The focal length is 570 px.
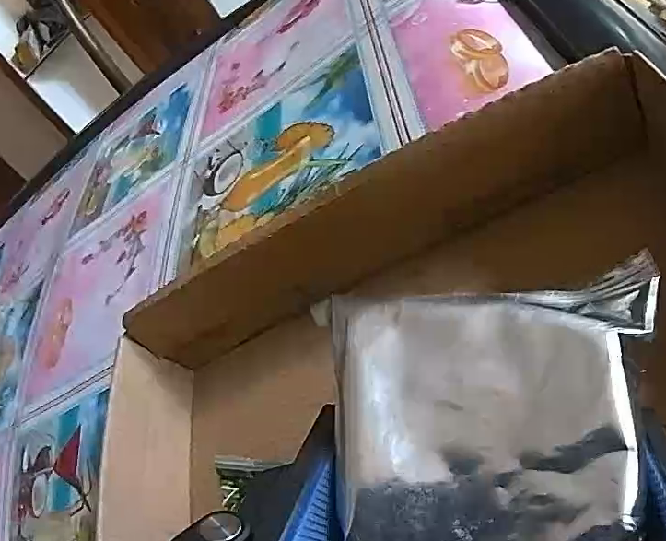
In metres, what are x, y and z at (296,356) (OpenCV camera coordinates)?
(-0.014, 0.030, 0.198)

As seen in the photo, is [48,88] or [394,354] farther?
[48,88]

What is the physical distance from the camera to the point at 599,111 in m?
0.145

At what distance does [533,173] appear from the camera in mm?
161

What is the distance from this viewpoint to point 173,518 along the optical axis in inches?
7.35

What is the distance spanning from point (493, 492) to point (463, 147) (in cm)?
10.1

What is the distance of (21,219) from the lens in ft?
1.872

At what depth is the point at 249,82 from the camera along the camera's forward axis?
1.240 ft

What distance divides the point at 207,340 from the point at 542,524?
0.513 ft

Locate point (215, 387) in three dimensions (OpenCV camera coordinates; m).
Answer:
(-0.048, 0.045, 0.218)

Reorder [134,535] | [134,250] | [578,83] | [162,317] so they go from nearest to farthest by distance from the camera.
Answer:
[578,83], [134,535], [162,317], [134,250]

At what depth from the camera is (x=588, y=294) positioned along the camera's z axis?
0.104 meters

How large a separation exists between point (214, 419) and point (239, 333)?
3.5cm

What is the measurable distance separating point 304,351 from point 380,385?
0.092 meters

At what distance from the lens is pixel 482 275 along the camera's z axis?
0.549 ft

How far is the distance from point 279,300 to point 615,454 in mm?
135

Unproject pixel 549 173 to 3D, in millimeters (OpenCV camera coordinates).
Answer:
(65, -30, 161)

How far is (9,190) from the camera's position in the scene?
1.628 meters

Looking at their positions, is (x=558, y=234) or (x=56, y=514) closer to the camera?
(x=558, y=234)

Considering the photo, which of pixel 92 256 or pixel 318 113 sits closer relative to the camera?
pixel 318 113

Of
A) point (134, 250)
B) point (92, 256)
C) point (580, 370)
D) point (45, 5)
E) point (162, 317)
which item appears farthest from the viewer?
point (45, 5)

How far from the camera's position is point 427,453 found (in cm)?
9.8

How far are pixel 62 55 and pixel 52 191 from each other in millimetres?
1038
